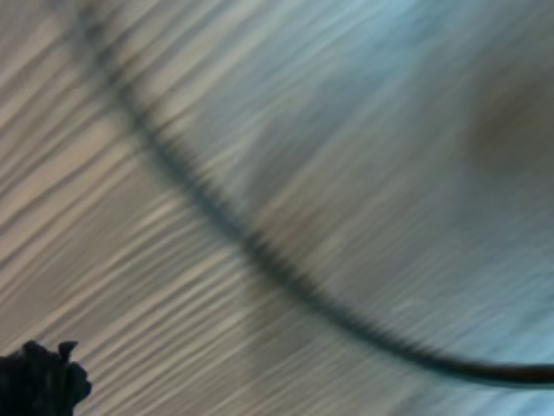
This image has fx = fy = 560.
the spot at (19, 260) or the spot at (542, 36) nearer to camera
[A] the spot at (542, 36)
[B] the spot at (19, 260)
A
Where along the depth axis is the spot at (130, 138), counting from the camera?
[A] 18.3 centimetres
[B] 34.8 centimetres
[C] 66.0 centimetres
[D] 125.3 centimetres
A
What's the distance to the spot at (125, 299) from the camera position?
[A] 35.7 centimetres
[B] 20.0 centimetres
B
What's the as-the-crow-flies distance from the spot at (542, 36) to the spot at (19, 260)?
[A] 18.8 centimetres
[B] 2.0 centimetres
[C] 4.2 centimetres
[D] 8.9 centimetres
A
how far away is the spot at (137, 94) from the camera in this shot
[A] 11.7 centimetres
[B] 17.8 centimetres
B
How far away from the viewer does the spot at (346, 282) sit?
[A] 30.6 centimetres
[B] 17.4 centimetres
B
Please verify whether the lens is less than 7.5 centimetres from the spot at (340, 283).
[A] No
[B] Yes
A
